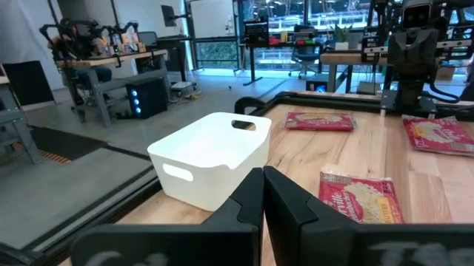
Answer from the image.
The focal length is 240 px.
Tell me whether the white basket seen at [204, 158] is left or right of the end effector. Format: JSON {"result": "left"}
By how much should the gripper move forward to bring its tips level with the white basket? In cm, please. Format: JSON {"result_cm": 35}
